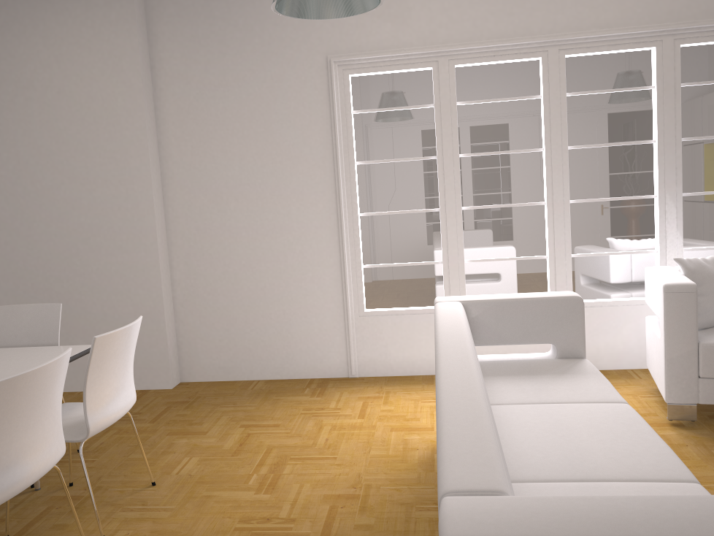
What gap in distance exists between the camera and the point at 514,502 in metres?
1.30

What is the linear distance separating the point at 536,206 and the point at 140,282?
3.15 m

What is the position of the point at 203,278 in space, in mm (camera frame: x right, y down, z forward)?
(-1253, 86, 5266)

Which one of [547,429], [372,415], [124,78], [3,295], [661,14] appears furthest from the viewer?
[3,295]

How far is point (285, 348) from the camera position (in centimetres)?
526

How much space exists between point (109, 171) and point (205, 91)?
98cm

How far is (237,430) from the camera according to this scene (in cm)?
420

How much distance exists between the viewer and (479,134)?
16.1 ft

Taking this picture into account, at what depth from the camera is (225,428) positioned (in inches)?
167

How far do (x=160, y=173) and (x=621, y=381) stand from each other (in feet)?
12.7

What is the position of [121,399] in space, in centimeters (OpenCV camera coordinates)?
(-115, 64, 316)

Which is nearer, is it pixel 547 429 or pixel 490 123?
pixel 547 429

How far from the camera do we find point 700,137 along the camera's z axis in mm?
4742

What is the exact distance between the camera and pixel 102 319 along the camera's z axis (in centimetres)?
522

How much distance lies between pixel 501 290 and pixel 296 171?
6.09ft

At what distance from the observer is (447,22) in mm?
4799

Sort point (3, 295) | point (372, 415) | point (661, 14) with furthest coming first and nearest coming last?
point (3, 295) > point (661, 14) > point (372, 415)

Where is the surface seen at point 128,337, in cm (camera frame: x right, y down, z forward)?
(-111, 33, 312)

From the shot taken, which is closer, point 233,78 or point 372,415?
point 372,415

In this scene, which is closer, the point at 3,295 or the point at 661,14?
the point at 661,14

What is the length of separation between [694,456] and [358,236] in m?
2.71

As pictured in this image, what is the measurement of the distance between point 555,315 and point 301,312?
227 cm

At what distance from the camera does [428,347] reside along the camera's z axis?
5121 mm
